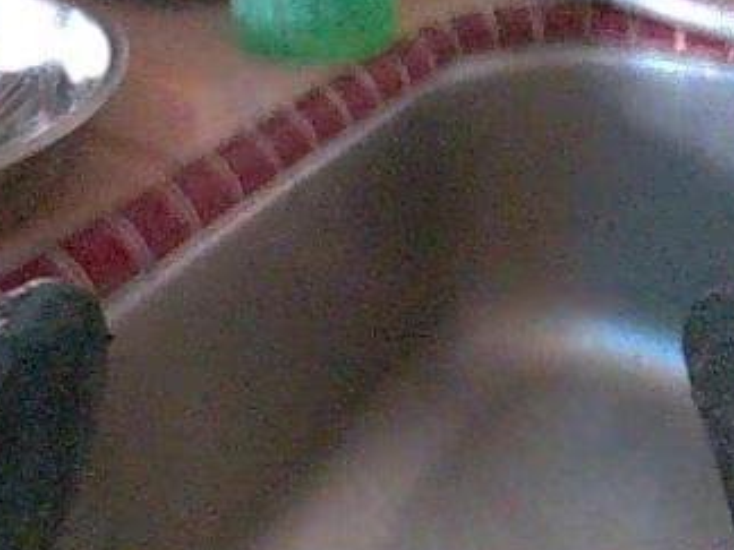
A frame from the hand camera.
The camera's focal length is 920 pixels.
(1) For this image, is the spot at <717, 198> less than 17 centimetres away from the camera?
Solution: No.
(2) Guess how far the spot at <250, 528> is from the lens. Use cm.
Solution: Along the camera's viewing axis, the spot at <250, 528> is 30.3 centimetres out.
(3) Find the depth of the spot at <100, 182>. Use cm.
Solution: The spot at <100, 182> lies at roughly 24.1 centimetres from the camera.
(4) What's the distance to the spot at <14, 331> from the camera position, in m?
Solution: The camera sees the spot at <14, 331> at a depth of 0.079 metres.
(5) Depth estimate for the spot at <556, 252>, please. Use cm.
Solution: The spot at <556, 252> is at a depth of 38.9 centimetres.
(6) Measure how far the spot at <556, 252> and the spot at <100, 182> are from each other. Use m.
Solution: The distance of the spot at <556, 252> from the spot at <100, 182> is about 0.212 metres.
